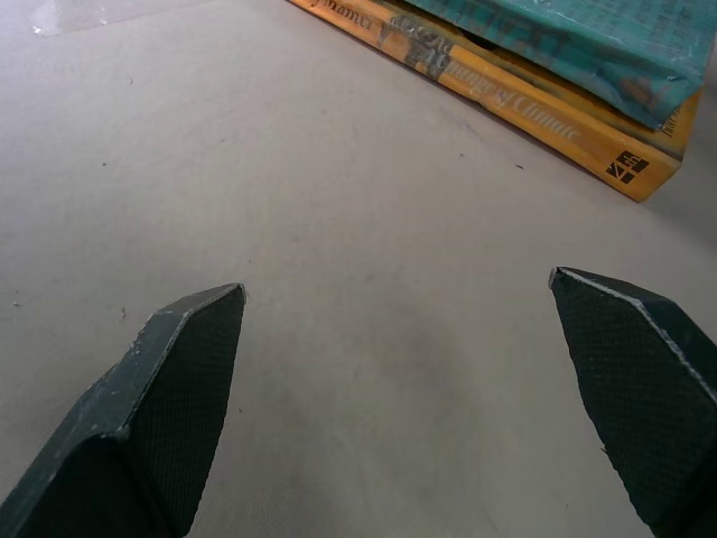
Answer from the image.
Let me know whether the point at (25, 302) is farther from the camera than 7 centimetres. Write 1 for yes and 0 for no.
1
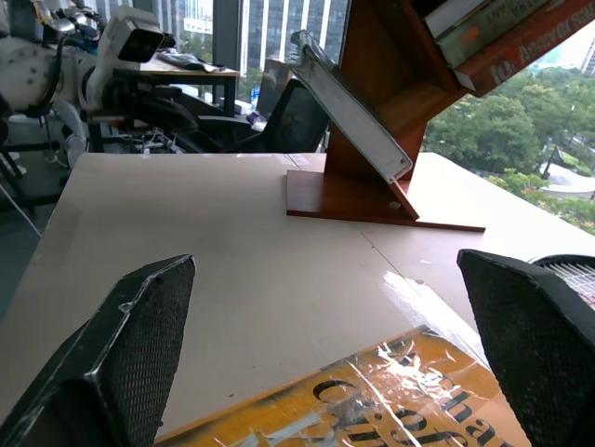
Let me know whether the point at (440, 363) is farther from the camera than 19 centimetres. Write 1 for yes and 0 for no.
1
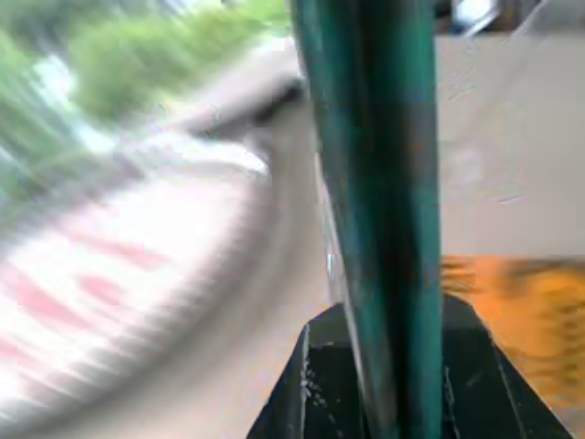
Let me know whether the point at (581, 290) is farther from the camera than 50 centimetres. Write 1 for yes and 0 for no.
0
